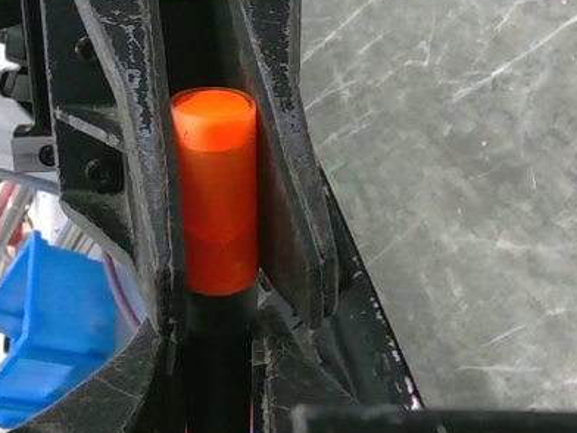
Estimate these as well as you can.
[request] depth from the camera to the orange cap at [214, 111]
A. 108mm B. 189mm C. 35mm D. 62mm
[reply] A.
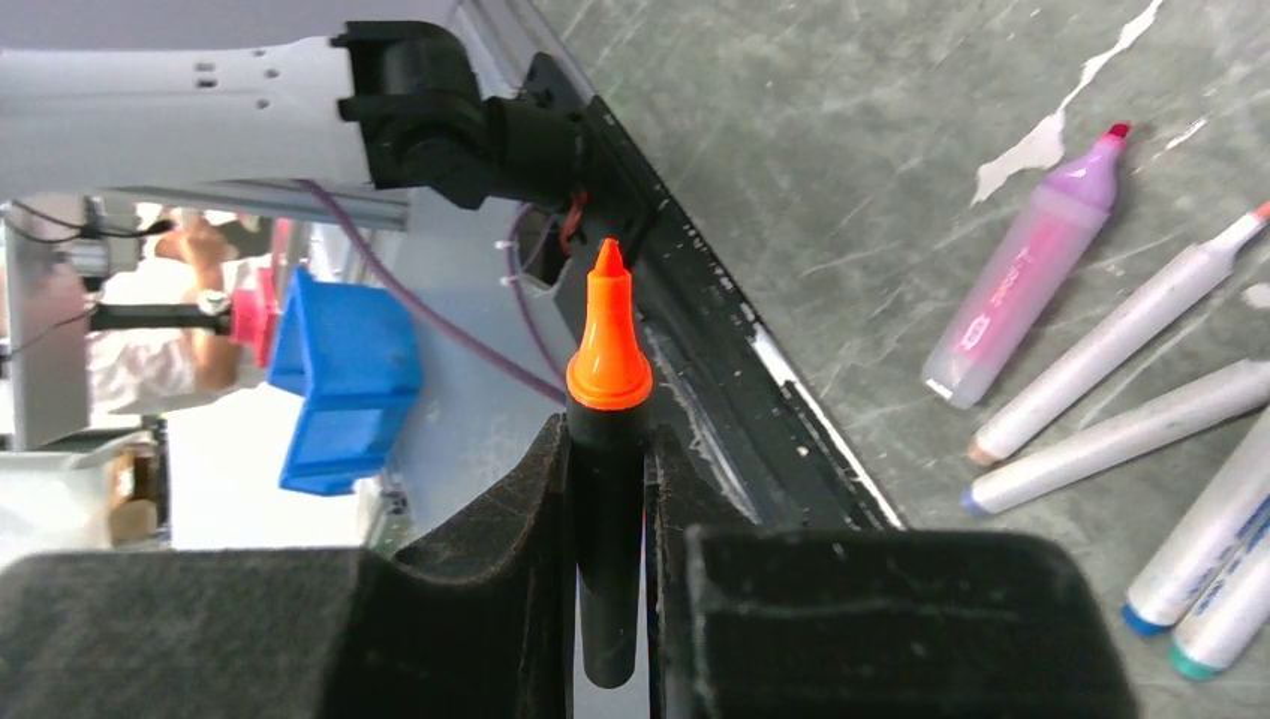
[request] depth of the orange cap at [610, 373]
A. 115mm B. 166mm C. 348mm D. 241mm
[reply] A.
